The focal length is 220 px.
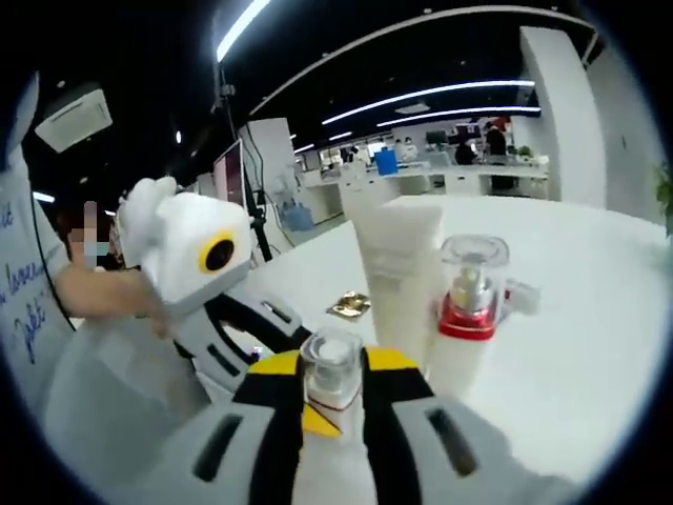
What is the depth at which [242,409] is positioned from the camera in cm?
5.1

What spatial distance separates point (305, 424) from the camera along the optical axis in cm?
9.9

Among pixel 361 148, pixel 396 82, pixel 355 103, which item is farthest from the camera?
pixel 361 148

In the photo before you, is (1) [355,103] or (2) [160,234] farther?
(1) [355,103]

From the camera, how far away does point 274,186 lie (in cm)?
427.7

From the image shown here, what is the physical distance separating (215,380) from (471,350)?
0.151m

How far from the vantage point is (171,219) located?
98 millimetres

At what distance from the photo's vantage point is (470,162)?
321.6cm

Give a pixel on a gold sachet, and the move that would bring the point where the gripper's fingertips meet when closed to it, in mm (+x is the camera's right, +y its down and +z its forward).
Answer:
[349,306], offset (14, 37, 227)

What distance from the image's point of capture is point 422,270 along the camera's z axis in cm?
11.7

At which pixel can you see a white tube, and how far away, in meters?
(400, 273), 0.126 meters

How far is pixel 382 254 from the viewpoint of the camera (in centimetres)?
13.1

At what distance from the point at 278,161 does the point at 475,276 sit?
474.6 cm

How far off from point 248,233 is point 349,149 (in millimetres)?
5635

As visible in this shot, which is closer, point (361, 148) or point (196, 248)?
point (196, 248)

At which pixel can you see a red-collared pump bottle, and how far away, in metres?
[469,305], 0.099 metres

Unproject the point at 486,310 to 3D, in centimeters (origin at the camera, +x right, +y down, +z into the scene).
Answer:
(8.3, 3.3, 9.6)

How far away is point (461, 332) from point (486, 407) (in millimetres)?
133

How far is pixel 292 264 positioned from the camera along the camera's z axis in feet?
1.903

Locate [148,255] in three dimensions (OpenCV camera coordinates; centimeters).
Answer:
(-11.1, 0.3, 9.8)
